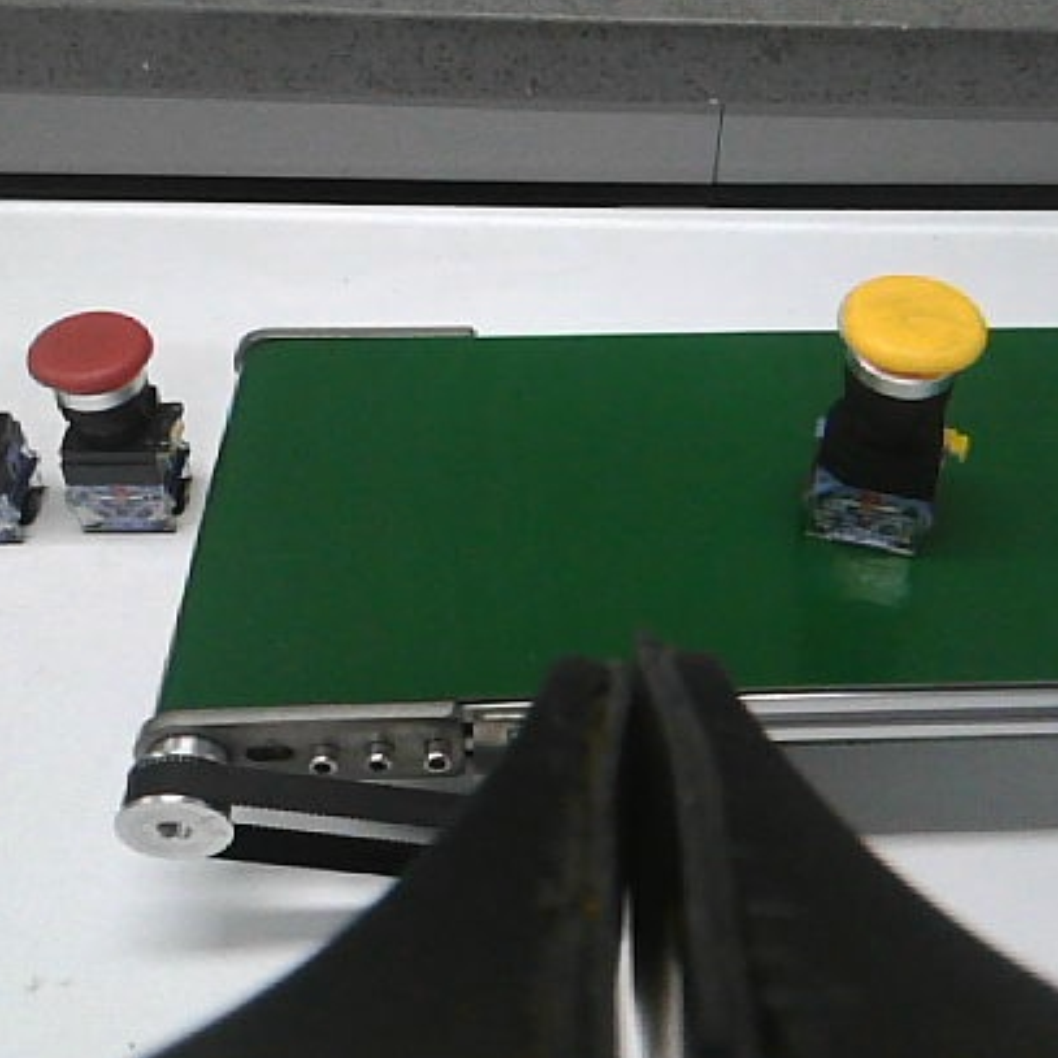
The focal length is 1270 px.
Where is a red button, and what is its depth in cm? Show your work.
Pixel: (87, 354)
Edge pixels: (29, 353), (149, 353)
Span in pixels = 149 - 29 = 120 px
True span ≈ 3.7 cm
Distance from the camera = focal length · true span / span in pixels = 1270 · 3.7 / 120 = 39.2 cm
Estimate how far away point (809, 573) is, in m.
0.362
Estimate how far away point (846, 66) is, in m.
0.572
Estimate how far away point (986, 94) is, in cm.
58.4
